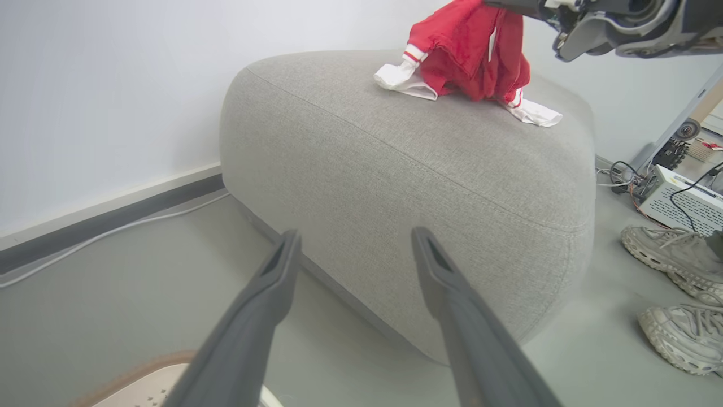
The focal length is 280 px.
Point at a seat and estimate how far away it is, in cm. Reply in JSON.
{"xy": [395, 152], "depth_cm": 31.3}
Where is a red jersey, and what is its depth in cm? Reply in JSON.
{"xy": [474, 61], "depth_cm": 33.8}
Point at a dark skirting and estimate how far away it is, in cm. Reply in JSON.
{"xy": [113, 219], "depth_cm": 53.0}
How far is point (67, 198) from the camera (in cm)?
45.8
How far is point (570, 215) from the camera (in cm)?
27.7
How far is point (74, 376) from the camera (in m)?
0.339
